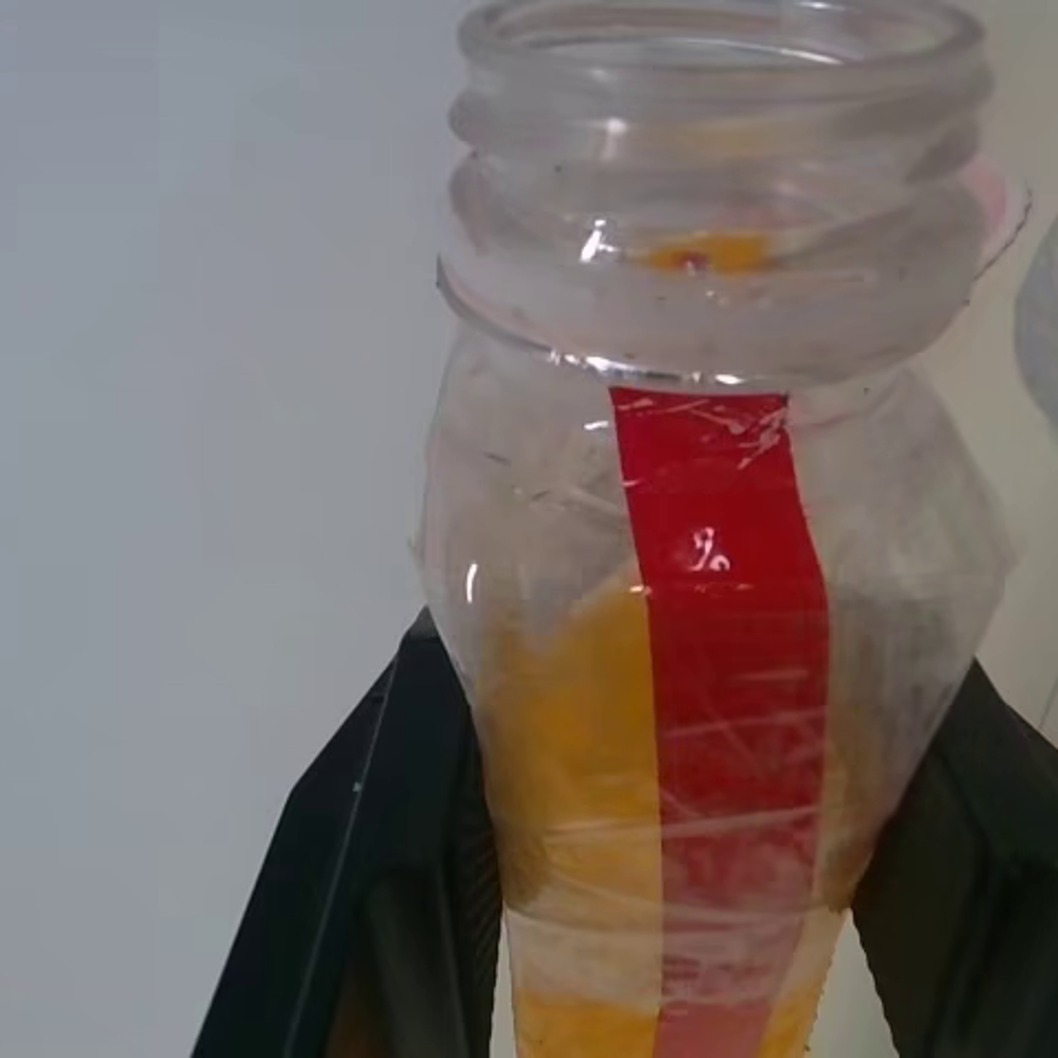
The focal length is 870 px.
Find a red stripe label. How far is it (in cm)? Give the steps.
Location: (730, 571)
Endpoints: (656, 724), (825, 713)
Apparent size = √((825 − 656)² + (724 − 713)²) = 169 px
Real size ≈ 1.2 cm
Depth = focal length × real size ÷ apparent size = 870 × 1.2 ÷ 169 = 6.2 cm
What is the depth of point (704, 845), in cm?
6.5
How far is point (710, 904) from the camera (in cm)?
6.8
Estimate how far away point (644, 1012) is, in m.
0.078
